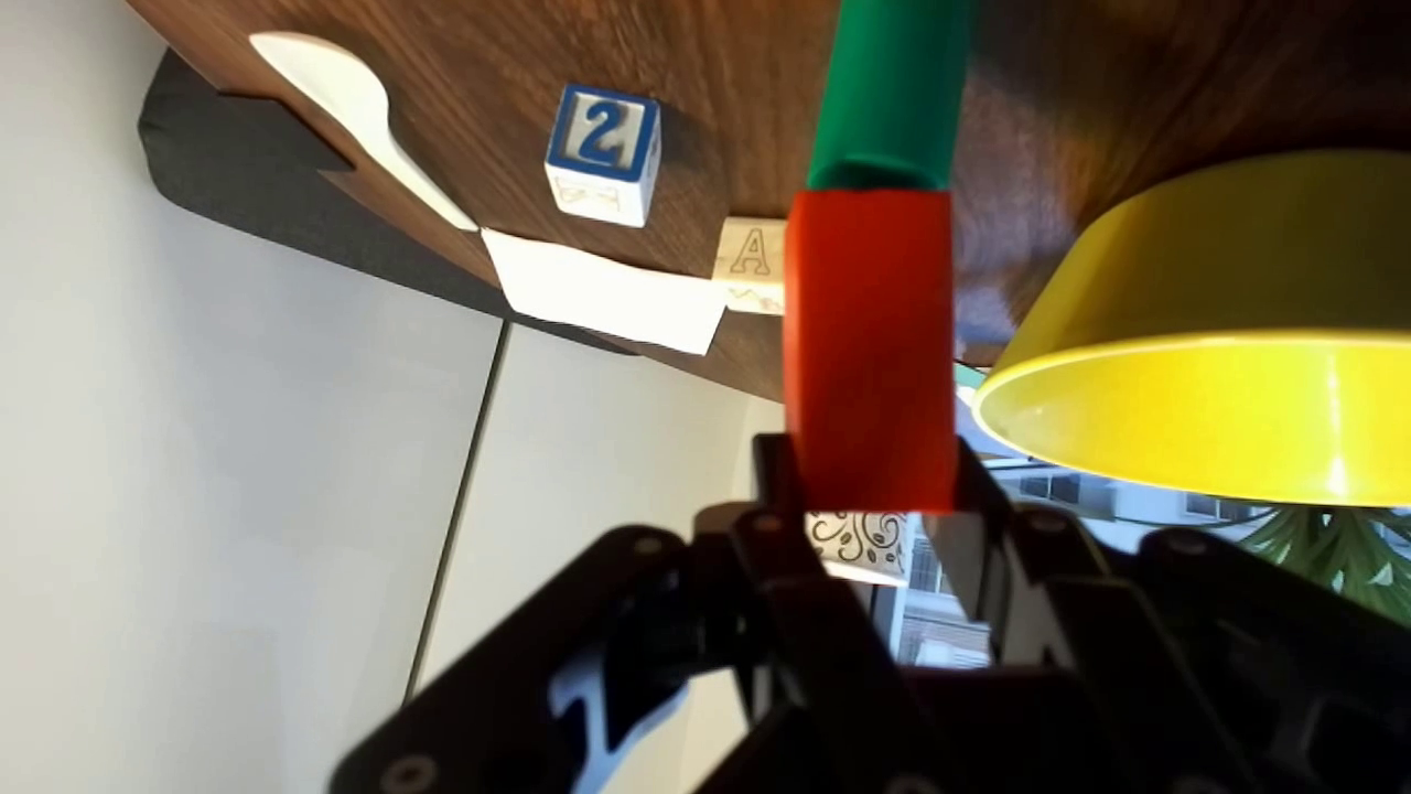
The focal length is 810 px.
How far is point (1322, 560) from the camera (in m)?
0.79
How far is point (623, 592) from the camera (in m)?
0.11
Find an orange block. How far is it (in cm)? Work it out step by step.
Position in the image: (871, 335)
Endpoints: (865, 191), (873, 511)
Size in pixels = √((873 - 865)² + (511 - 191)²) = 320 px
Actual size ≈ 5.9 cm
Depth = focal length · actual size / size in pixels = 810 · 5.9 / 320 = 14.9 cm
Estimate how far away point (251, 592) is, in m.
1.48
